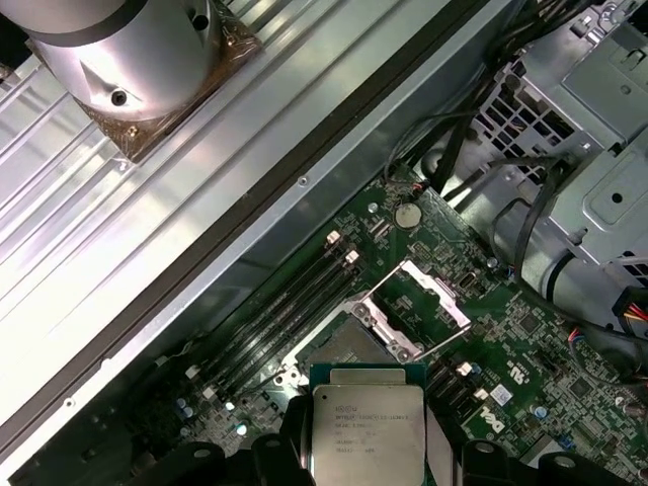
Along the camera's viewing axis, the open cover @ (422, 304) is 0.309 meters out.
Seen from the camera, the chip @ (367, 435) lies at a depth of 0.143 meters.
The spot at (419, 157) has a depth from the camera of 0.335 meters.
